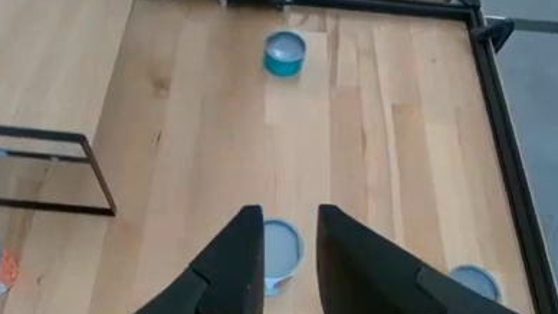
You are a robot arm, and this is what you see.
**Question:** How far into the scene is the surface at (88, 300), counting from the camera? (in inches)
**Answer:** about 20.4in

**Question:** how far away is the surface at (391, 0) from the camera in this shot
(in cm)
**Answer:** about 81.1cm

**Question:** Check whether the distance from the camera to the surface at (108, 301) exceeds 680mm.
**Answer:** no

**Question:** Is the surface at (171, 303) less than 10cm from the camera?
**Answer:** yes

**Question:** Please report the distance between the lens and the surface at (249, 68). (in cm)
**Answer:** about 71.6cm

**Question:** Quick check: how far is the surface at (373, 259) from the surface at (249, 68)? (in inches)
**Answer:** about 26.0in

